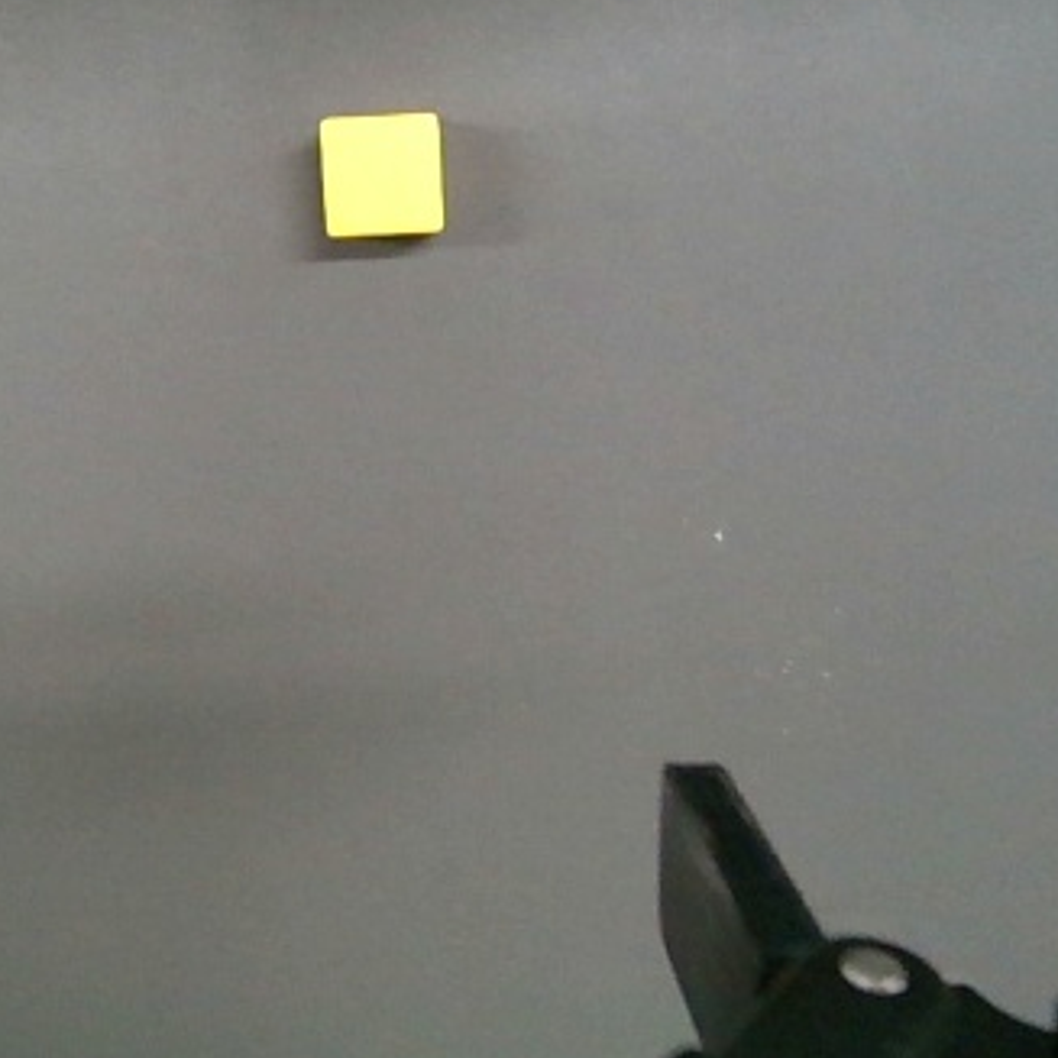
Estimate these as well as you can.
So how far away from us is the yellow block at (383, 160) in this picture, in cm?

I'd say 52.6 centimetres.

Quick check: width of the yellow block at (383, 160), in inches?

It's about 1.9 inches across.

